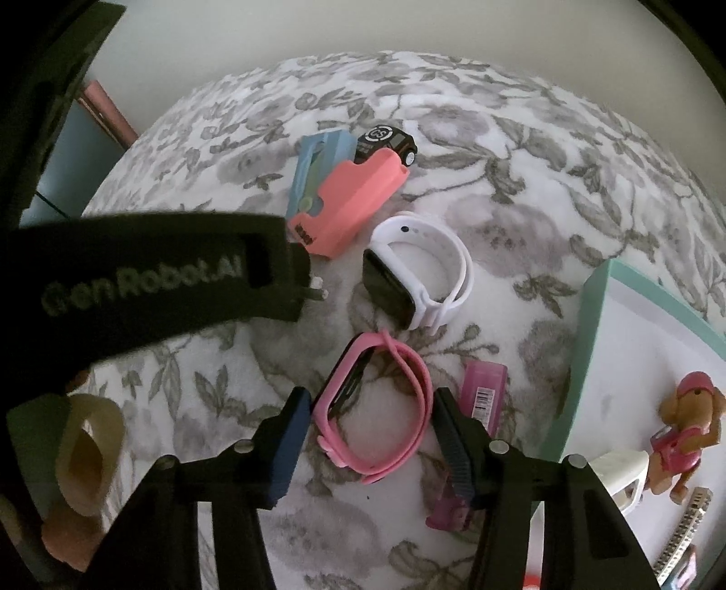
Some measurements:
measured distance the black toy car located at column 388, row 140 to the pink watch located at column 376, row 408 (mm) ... 157
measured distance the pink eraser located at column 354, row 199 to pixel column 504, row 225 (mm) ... 88
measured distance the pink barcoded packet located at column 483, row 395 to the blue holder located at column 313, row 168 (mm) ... 151
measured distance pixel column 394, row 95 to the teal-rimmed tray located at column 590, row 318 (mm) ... 251
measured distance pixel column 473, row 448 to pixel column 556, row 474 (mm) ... 30
